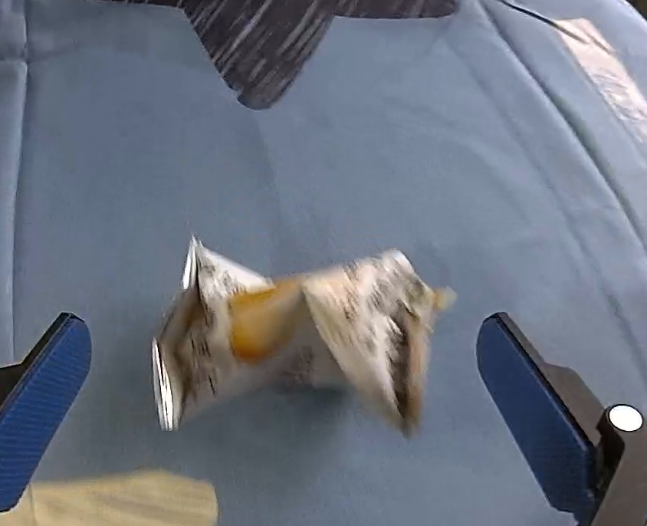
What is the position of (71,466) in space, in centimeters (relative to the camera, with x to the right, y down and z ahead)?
(-7.7, 6.8, 12.5)

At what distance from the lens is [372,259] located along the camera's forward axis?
17.0 centimetres

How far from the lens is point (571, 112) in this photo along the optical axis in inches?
8.55

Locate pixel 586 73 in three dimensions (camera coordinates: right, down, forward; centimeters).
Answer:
(16.1, -10.6, 23.4)

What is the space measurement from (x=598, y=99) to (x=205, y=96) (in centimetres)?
21.5

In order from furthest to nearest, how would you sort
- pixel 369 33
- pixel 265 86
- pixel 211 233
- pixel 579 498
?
pixel 369 33 > pixel 265 86 > pixel 211 233 > pixel 579 498

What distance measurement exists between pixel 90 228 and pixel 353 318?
4.18 inches

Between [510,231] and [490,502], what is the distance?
0.104 m

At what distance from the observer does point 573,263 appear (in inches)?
6.99

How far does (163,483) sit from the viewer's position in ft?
0.422

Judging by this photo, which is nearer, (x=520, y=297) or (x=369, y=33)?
(x=520, y=297)

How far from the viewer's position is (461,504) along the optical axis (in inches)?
5.31

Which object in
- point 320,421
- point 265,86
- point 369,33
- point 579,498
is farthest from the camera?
point 369,33

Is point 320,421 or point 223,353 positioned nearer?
point 223,353

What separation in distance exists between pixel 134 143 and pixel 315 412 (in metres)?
0.127

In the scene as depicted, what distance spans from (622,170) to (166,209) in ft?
0.715

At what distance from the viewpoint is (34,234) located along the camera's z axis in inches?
6.16

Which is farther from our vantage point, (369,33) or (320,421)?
(369,33)

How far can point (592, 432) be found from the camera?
7.1 cm

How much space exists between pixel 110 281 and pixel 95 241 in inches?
0.70

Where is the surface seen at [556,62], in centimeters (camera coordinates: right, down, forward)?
(13.9, -11.0, 23.3)

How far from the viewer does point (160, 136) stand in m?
0.182

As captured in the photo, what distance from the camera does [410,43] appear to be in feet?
0.732
